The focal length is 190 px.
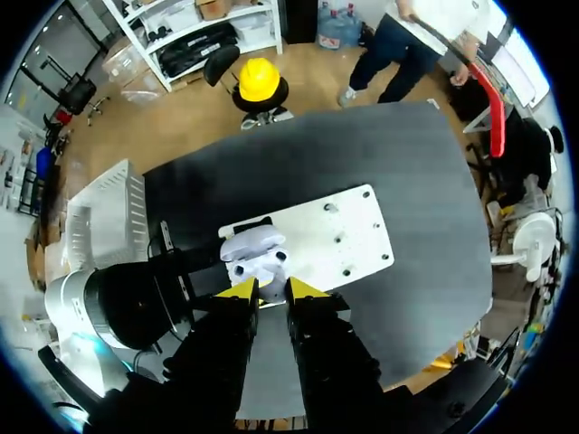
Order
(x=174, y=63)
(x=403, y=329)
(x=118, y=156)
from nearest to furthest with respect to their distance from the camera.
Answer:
(x=403, y=329) → (x=174, y=63) → (x=118, y=156)

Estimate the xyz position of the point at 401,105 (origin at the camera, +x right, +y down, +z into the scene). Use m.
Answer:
(0.326, -0.282, 0.377)

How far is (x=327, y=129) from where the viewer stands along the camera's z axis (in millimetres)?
372

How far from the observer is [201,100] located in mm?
1333

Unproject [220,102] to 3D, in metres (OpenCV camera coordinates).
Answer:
(-0.470, -0.866, 1.309)

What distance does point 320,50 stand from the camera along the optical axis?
136.9 cm

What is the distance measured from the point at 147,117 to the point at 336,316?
2.054m

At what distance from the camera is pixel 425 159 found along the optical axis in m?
0.345

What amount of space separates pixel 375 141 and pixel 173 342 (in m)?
0.630

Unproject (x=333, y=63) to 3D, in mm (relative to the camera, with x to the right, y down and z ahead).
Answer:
(496, -1345, 1318)

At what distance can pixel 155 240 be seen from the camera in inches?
13.75

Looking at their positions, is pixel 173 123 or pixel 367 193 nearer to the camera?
pixel 367 193

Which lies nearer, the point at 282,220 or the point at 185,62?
the point at 282,220

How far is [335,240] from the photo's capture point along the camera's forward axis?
1.053ft

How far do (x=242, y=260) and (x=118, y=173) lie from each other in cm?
39.1

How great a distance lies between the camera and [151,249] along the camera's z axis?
345 millimetres

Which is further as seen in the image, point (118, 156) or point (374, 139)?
point (118, 156)

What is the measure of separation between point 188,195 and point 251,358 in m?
0.355

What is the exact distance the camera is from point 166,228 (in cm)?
16.3

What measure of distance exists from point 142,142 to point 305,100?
142.2 cm

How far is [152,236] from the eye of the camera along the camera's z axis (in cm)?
35.2

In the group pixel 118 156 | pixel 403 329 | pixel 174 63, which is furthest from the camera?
pixel 118 156

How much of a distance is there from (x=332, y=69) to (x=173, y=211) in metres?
1.715
